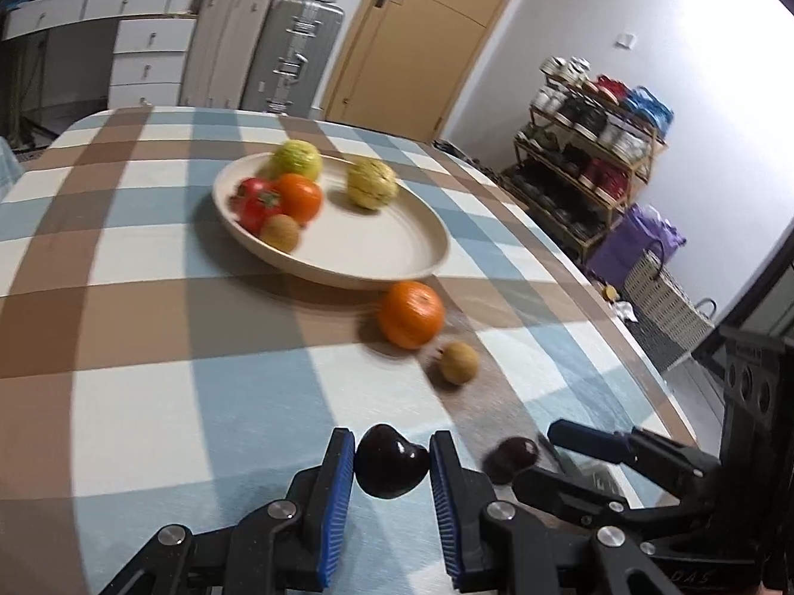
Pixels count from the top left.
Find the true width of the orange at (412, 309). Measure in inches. 1.5 inches
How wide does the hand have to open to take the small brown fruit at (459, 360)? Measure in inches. 1.0 inches
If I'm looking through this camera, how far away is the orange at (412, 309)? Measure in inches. 8.2 inches
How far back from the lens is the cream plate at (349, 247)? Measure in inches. 10.9 inches
